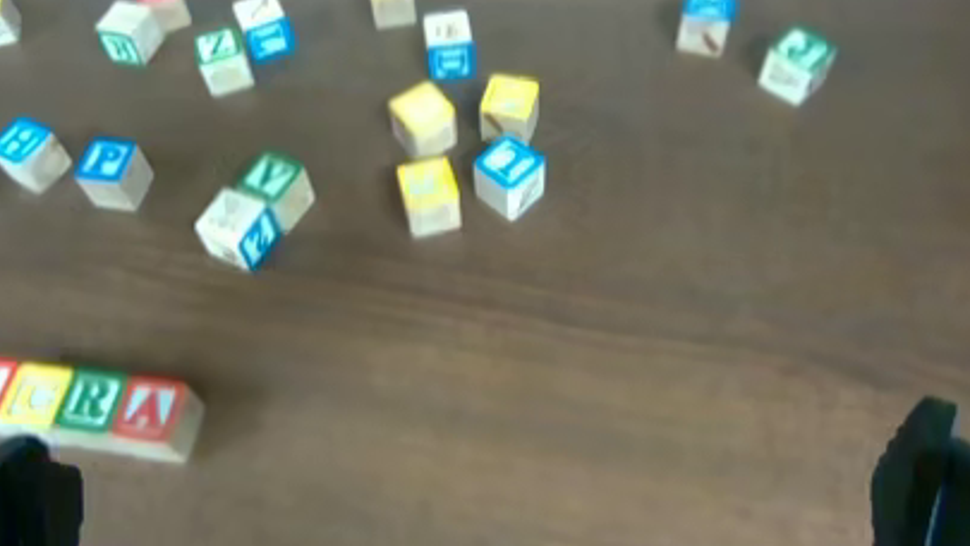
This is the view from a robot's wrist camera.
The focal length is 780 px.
The width of the block at 29,154 is 0.042 m.
Along the camera's viewing axis, the block at 29,154 is 0.481 m out.
